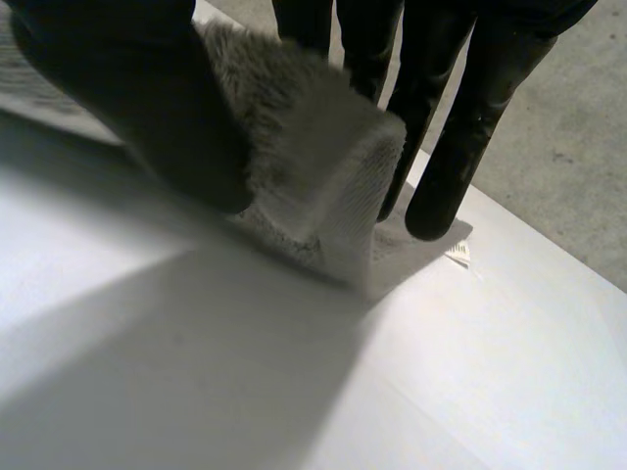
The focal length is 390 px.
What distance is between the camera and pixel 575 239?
0.599m

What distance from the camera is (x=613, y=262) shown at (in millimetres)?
585

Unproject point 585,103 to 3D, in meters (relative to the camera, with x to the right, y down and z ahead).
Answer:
(0.394, -0.184, 0.547)

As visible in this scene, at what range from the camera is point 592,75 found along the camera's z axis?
1.753 ft

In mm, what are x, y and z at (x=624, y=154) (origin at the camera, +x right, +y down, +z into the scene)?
(447, -110, 543)

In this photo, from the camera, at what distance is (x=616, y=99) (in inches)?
20.86

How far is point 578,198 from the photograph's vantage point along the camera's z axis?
582mm

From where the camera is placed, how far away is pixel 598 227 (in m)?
0.582

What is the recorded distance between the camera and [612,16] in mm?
509

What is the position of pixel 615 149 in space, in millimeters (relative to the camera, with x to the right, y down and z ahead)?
(436, -118, 545)

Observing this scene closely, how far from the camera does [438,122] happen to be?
635 mm

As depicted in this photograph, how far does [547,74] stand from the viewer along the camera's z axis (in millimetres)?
556
